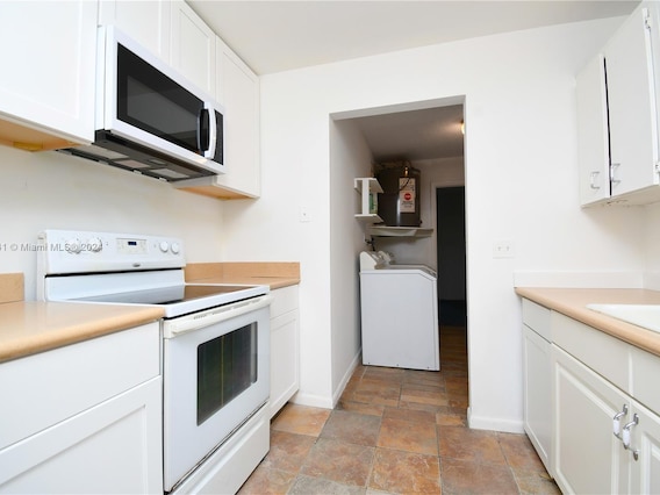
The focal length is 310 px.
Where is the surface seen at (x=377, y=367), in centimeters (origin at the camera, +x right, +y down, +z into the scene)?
(43, 109, 282)

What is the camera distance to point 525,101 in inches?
71.5

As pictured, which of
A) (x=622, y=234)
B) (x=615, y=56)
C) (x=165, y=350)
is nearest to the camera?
(x=165, y=350)

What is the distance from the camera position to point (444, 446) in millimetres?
1678

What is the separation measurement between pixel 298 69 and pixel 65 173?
1578 mm

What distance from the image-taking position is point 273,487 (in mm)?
1376

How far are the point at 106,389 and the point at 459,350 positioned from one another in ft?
10.4

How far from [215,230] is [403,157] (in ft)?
9.96

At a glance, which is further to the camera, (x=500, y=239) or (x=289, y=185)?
(x=289, y=185)

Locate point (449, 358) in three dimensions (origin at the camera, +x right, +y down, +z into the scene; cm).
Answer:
(115, 107, 300)

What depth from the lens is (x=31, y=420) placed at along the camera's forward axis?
25.1 inches

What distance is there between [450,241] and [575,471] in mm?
5947

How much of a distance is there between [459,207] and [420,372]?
494 cm

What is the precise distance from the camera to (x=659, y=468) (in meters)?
0.74

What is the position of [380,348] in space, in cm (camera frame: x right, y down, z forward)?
(46, 92, 283)

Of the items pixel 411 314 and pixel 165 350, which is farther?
pixel 411 314

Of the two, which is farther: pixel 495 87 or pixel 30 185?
pixel 495 87

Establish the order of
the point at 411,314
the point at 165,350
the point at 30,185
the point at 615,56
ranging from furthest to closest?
1. the point at 411,314
2. the point at 615,56
3. the point at 30,185
4. the point at 165,350

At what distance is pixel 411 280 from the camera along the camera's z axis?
9.18 feet

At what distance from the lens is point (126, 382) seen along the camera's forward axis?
0.85 metres

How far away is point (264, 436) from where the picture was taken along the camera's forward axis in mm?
1571

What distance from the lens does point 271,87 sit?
2226 mm

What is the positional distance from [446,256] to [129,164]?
632 cm
